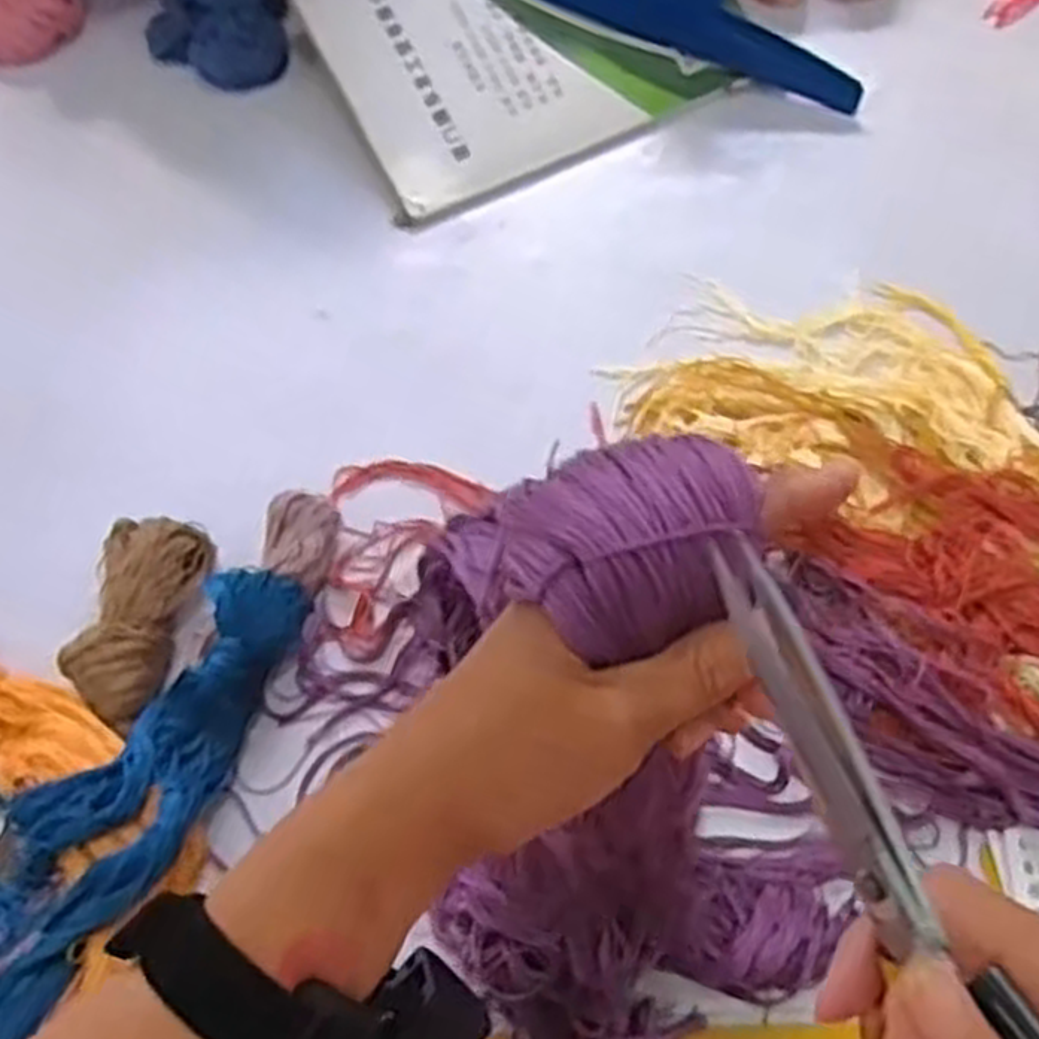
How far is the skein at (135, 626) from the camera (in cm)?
67.6
